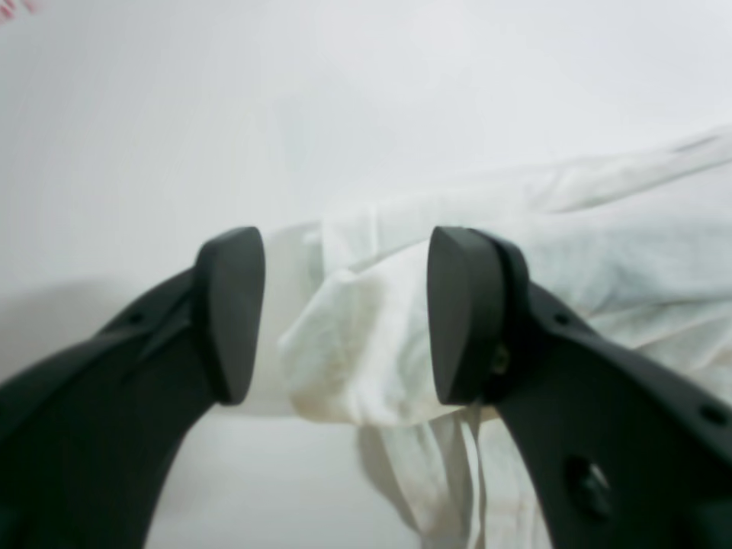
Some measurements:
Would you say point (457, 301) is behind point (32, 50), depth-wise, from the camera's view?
Nope.

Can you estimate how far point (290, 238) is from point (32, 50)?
143 mm.

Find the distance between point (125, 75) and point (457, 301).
175 mm.

